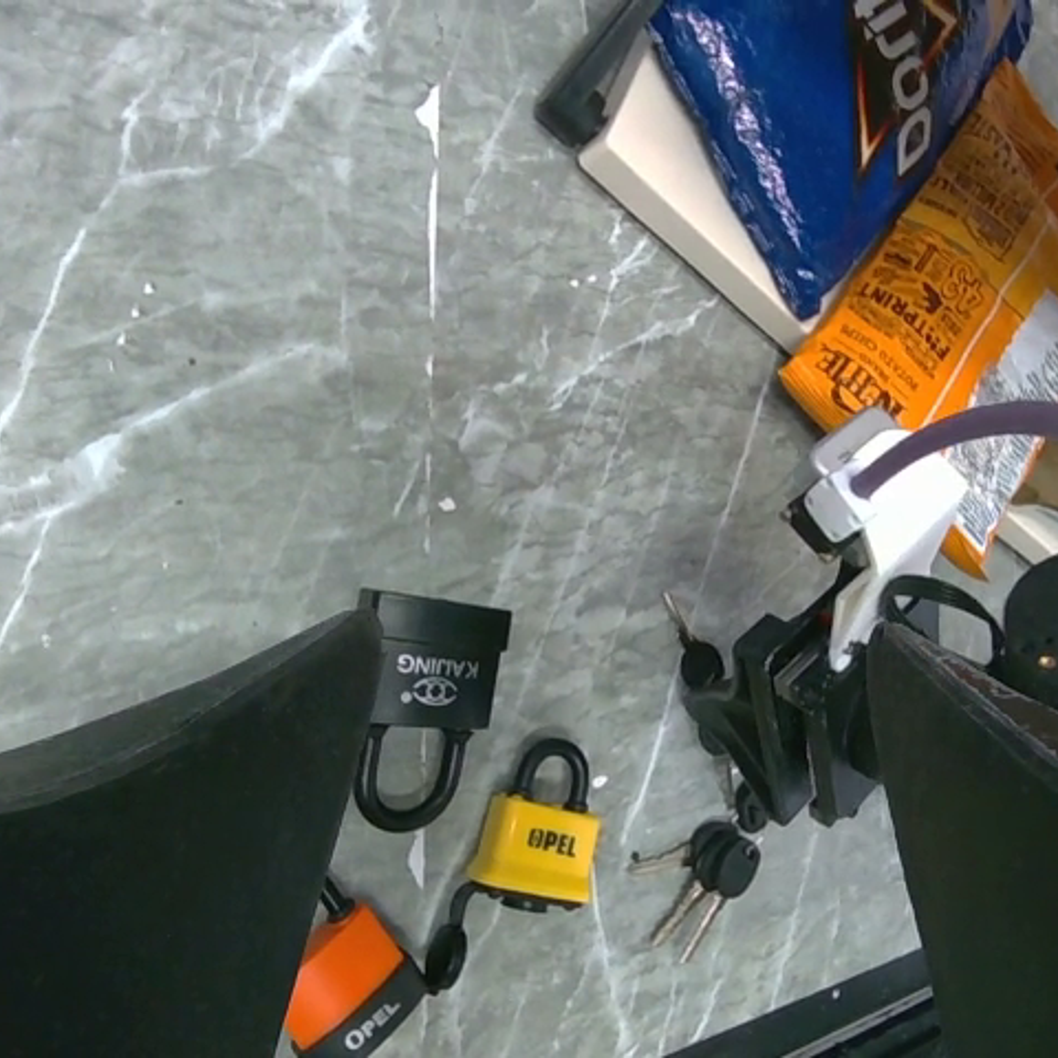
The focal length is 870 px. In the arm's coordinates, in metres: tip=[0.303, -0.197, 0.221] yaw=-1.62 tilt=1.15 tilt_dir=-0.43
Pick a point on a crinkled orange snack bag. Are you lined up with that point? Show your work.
Crinkled orange snack bag: pixel (979, 303)
Going straight down, the gripper lands at: (270, 638)
Gap right in the picture ~ 0.331 m
Gap up in the picture ~ 0.190 m
Picture right, in the arm's axes = (cos(yaw), sin(yaw)) = (cos(-1.62), sin(-1.62)) = (-0.049, -0.999)
Picture up, in the arm's axes = (-sin(yaw), cos(yaw)) = (0.999, -0.049)
Move = gap right * picture right + gap up * picture up = 0.331 * (-0.049, -0.999) + 0.190 * (0.999, -0.049) = (0.174, -0.340) m
Target = tip + move = (0.303, -0.197) + (0.174, -0.340) = (0.477, -0.537) m
Distance to move = sqrt(0.174**2 + (-0.340)**2) = 0.382 m
Lined up (within 0.02 m)? 0.382 >= 0.02, so no
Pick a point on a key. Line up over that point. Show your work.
Key: pixel (699, 662)
Going straight down, the gripper lands at: (270, 638)
Gap right in the picture ~ 0.201 m
Gap up in the picture ~ -0.007 m
Picture right, in the arm's axes = (cos(yaw), sin(yaw)) = (cos(-1.62), sin(-1.62)) = (-0.049, -0.999)
Picture up, in the arm's axes = (-sin(yaw), cos(yaw)) = (0.999, -0.049)
Move = gap right * picture right + gap up * picture up = 0.201 * (-0.049, -0.999) + (-0.007) * (0.999, -0.049) = (-0.017, -0.200) m
Target = tip + move = (0.303, -0.197) + (-0.017, -0.200) = (0.286, -0.397) m
Distance to move = sqrt((-0.017)**2 + (-0.200)**2) = 0.201 m
Lined up before the move (within 0.02 m)? 0.201 >= 0.02, so no
